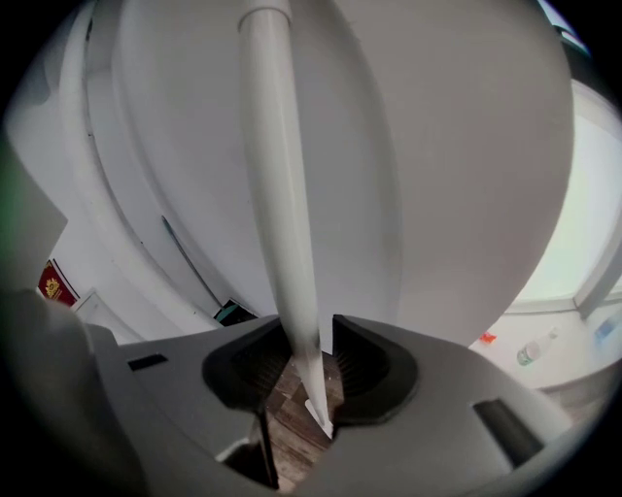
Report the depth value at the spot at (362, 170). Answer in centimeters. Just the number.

7.5

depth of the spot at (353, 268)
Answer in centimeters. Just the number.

12.9

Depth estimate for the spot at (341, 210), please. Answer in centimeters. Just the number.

9.8

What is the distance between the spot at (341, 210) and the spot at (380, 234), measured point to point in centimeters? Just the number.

3.1

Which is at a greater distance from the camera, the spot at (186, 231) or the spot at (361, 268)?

spot at (186, 231)

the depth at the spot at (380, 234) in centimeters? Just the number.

9.4

